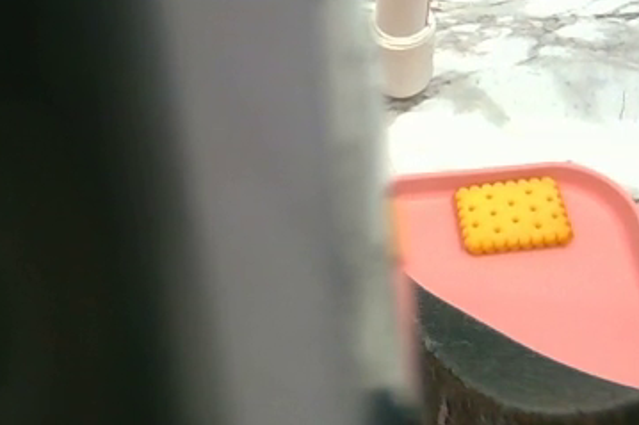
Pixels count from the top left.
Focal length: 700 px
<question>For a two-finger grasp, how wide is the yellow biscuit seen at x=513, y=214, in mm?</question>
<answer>34 millimeters.</answer>
